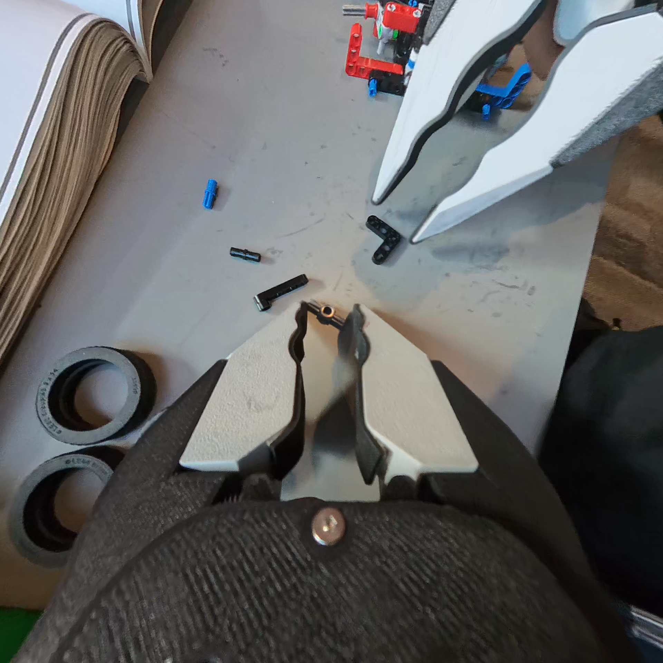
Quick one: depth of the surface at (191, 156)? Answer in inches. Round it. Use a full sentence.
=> Measured from the camera, the surface at (191, 156) is 6 inches away.
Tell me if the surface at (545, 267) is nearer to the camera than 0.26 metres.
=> Yes.
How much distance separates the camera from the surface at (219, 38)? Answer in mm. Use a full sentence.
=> The estimated depth of the surface at (219, 38) from the camera is 182 millimetres.
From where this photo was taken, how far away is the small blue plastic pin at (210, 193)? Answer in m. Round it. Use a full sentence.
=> The camera sees the small blue plastic pin at (210, 193) at a depth of 0.16 metres.
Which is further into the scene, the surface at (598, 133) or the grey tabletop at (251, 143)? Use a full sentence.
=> Between the surface at (598, 133) and the grey tabletop at (251, 143), the one lying at greater depth is the grey tabletop at (251, 143).
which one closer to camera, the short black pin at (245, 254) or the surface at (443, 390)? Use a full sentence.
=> Out of the short black pin at (245, 254) and the surface at (443, 390), closest to the camera is the surface at (443, 390).
